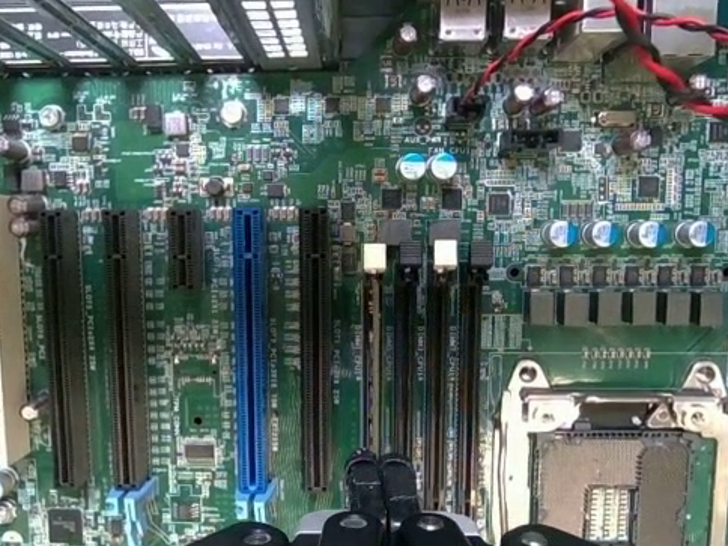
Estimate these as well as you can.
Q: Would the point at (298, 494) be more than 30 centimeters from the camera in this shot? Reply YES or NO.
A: NO
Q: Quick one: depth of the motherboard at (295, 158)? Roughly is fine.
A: 19 centimeters
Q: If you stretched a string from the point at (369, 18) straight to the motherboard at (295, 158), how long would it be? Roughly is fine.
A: 5 centimeters
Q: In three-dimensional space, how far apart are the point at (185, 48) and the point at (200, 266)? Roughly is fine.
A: 6 centimeters
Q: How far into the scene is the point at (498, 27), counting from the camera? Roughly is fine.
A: 18 centimeters
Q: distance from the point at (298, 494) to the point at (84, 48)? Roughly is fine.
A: 15 centimeters
